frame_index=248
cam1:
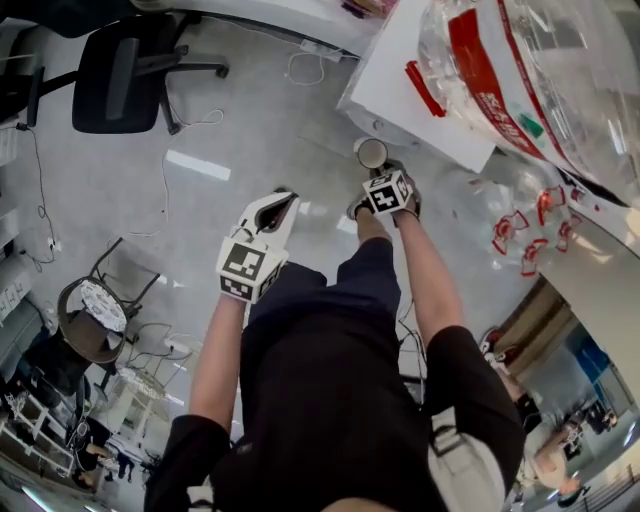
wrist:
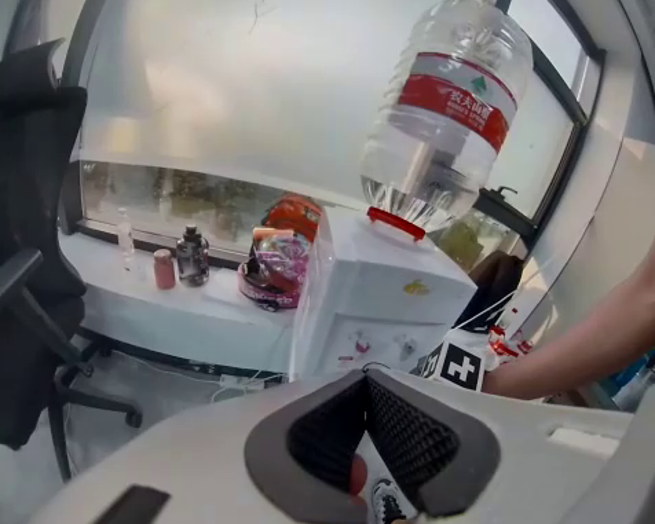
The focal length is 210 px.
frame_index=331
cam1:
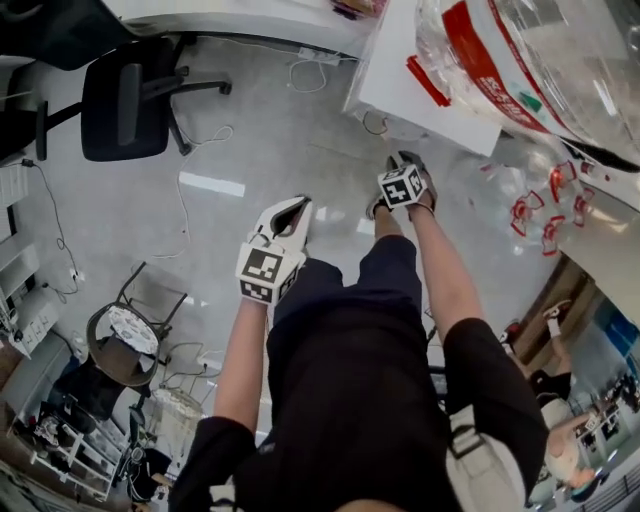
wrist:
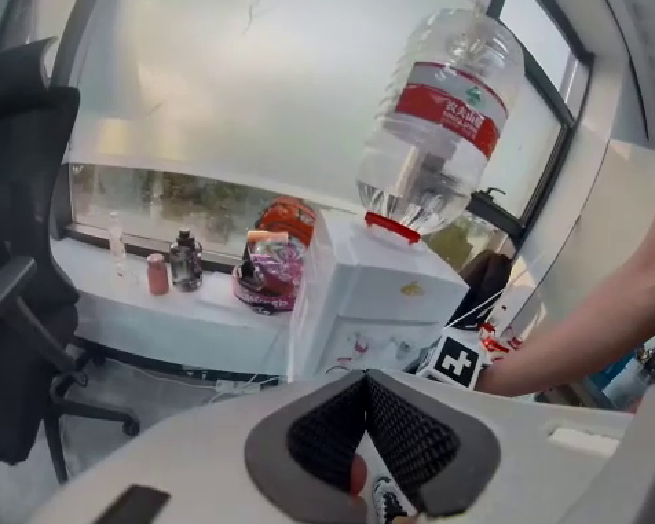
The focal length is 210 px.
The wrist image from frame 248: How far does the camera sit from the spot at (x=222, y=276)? approx. 85 centimeters
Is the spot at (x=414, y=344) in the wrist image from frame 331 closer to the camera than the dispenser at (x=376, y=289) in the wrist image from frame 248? no
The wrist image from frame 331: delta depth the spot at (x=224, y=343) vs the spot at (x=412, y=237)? approx. 38 centimeters
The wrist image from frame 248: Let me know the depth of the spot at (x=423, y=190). approx. 29 centimeters
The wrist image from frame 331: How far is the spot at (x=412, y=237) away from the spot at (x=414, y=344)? approx. 27 centimeters
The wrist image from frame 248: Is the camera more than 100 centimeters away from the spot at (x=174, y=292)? no
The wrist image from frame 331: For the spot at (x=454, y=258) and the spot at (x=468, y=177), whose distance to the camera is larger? the spot at (x=454, y=258)
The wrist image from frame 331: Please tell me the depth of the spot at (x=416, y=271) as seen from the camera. approx. 33 centimeters
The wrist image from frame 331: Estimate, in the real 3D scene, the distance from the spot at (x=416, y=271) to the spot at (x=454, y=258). approx. 111 centimeters
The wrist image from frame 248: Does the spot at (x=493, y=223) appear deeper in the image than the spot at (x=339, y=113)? yes
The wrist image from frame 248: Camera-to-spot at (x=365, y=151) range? approx. 35 centimeters
